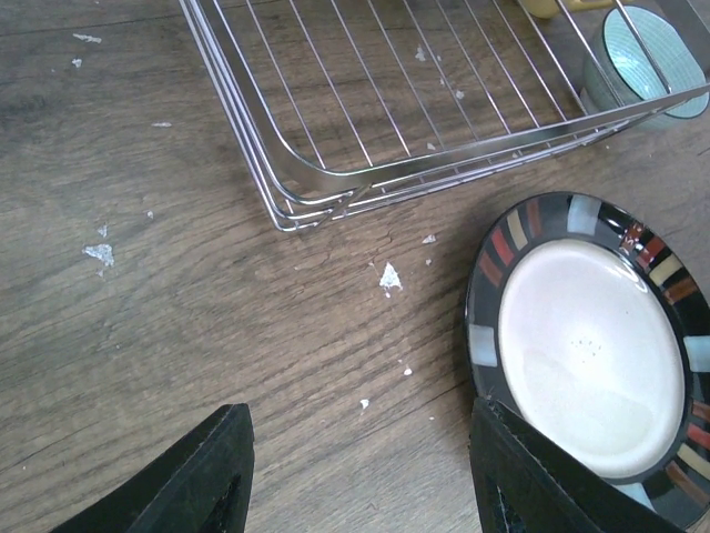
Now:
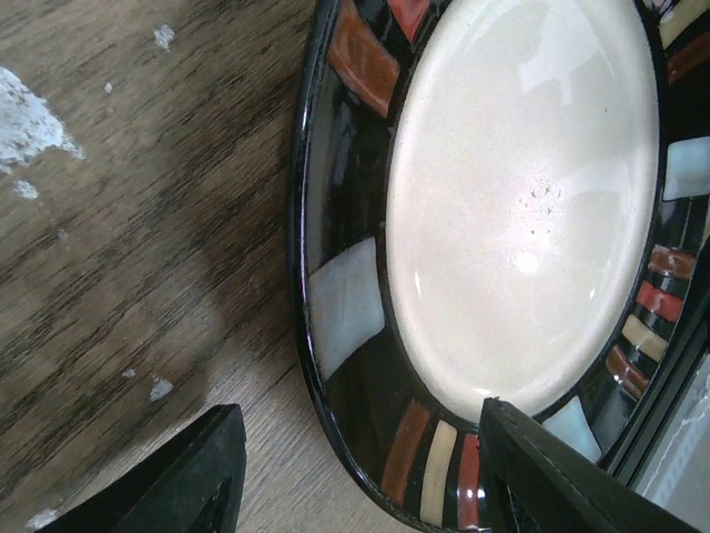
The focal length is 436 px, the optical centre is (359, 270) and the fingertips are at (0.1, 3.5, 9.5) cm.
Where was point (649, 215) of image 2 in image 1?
[682, 379]
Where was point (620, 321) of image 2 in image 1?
[673, 445]
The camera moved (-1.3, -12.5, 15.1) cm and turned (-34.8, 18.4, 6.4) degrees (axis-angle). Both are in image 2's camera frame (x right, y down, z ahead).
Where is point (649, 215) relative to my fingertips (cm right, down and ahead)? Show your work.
Same point in image 1: (682, 379)
Lens distortion: small
With the camera's turn undone = (682, 379) rotated by (34.8, -18.4, -6.4) degrees = (505, 80)
Parallax in x = 505 - 649 = -144 px
Pixels from centre = 505 - 359 = 146 px
Depth = (focal length · move right - pixels from centre · move ahead) / parallax = (436 · (-1.3) - 146 · 15.1) / (-144) = (-566.8 - 2204.6) / (-144) = -2771.4 / (-144) = 19.2 cm
Right of the camera = (x - centre x) · depth / focal length = (649 - 359) · 19.2 / 436 = 12.8 cm
Down from the camera = (y - centre y) · depth / focal length = (215 - 270) · 19.2 / 436 = -2.4 cm
Offset = (right, down, depth) - fingertips = (12.8, -2.4, 19.2) - (0.1, 3.5, 9.5) = (12.7, -5.9, 9.7) cm
If I closed now, would that point be between the fingertips? no
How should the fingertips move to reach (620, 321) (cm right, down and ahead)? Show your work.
Same point in image 1: (673, 445)
Lens distortion: small
With the camera's turn undone = (673, 445) rotated by (34.8, -18.4, -6.4) degrees = (489, 140)
Parallax in y = 140 - 321 = -181 px
Pixels from centre = 140 - 270 = -130 px
Depth = (focal length · move down - pixels from centre · move ahead) / parallax = (436 · (-12.5) - (-130) · 15.1) / (-181) = (-5450 - (-1963)) / (-181) = -3487 / (-181) = 19.3 cm
Right of the camera ≈ 11.7 cm
Down from the camera ≈ 2.3 cm
Offset = (right, down, depth) - fingertips = (11.7, 2.3, 19.3) - (0.1, 3.5, 9.5) = (11.6, -1.2, 9.8) cm
If I closed now, would that point be between the fingertips? no
